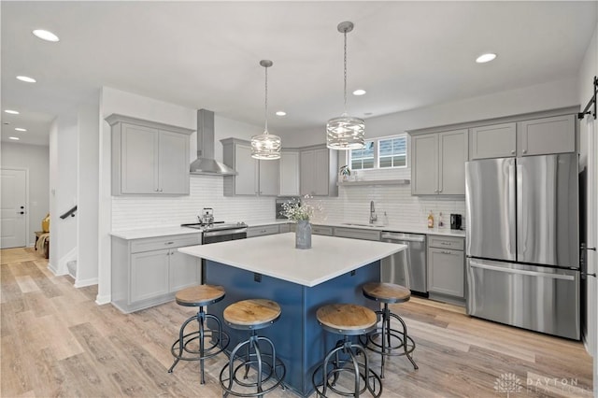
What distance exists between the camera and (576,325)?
9.49 feet

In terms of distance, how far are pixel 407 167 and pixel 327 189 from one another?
1484mm

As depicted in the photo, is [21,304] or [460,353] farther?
[21,304]

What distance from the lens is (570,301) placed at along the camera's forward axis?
2941 millimetres

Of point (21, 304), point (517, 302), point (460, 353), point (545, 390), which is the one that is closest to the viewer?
point (545, 390)

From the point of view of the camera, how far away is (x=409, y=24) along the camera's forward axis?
2428 millimetres

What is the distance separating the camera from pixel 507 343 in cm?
287

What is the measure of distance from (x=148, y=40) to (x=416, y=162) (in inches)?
147

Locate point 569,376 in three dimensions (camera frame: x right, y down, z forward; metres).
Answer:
(2.16, 1.42, 2.34)

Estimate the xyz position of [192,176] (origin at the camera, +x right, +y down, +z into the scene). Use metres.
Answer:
(-1.81, -0.39, 4.95)

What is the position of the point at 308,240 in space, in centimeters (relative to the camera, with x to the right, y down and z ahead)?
(9, 40, 281)

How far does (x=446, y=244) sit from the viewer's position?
3902mm

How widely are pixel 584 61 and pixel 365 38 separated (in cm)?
233

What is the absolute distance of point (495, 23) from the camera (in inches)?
94.9

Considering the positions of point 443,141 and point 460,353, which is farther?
point 443,141

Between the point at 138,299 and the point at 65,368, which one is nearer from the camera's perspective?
the point at 65,368

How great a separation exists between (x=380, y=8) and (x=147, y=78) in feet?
9.20

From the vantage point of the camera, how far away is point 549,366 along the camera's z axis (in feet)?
8.13

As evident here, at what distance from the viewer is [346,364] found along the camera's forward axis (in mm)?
2439

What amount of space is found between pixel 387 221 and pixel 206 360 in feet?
11.8

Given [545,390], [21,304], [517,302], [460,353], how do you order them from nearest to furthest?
[545,390], [460,353], [517,302], [21,304]

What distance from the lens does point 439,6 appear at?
219cm

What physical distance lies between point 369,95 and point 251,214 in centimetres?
318
